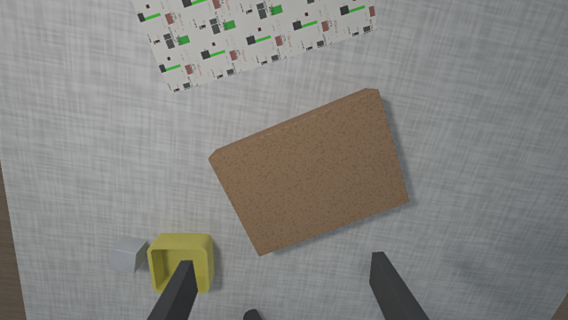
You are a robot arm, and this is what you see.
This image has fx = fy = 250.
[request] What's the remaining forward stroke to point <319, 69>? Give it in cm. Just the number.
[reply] 26.1
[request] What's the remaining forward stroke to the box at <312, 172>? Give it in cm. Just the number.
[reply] 20.8
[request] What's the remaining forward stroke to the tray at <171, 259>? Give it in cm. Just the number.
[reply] 25.1
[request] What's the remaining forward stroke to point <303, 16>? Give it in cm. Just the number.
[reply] 26.3
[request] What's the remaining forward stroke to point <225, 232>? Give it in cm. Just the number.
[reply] 25.5
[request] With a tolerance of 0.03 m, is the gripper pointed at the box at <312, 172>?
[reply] no
